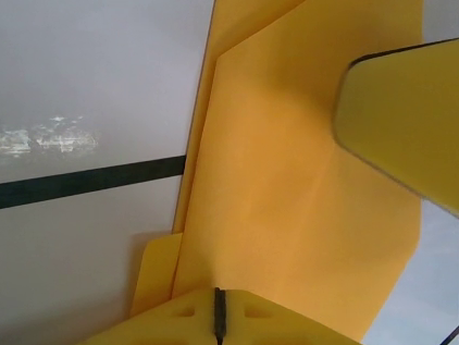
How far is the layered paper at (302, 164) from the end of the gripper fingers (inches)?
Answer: 1.7 in
